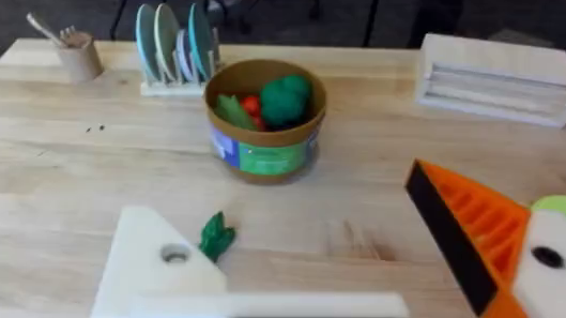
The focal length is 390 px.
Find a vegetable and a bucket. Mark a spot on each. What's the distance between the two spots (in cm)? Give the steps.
Vegetable: at (215, 237), depth ≈ 40.2 cm
Bucket: at (266, 122), depth ≈ 46.2 cm
Gap across the image ≈ 13.7 cm
Depth gap = 46.2 - 40.2 = 6.0 cm
Total distance = √(gap across the image² + depth gap²) = √(13.7² + 6.0²) = 15.0 cm
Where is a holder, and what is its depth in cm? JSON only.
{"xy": [79, 58], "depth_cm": 60.8}
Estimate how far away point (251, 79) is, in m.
0.502
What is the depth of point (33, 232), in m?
0.444
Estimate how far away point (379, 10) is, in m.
2.540
